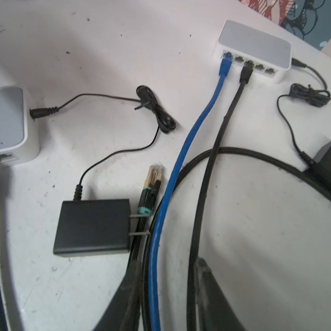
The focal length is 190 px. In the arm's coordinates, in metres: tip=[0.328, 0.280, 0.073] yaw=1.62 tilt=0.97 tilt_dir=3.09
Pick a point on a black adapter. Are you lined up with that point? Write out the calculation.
Black adapter: pixel (92, 227)
Spot straight below the gripper: (158, 268)
Offset right in the picture: about -0.048 m
Offset up in the picture: about 0.024 m
Picture right, in the arm's axes = (cos(yaw), sin(yaw)) = (cos(1.62), sin(1.62)) = (-0.049, 0.999)
Picture up, in the arm's axes = (-sin(yaw), cos(yaw)) = (-0.999, -0.049)
Move = offset right * picture right + offset up * picture up = -0.048 * (-0.049, 0.999) + 0.024 * (-0.999, -0.049) = (-0.022, -0.049) m
New position = tip + move = (0.328, 0.280) + (-0.022, -0.049) = (0.306, 0.231) m
Length of the move = sqrt((-0.022)^2 + (-0.049)^2) = 0.054 m
Lined up (within 0.02 m)? 0.054 >= 0.02, so no
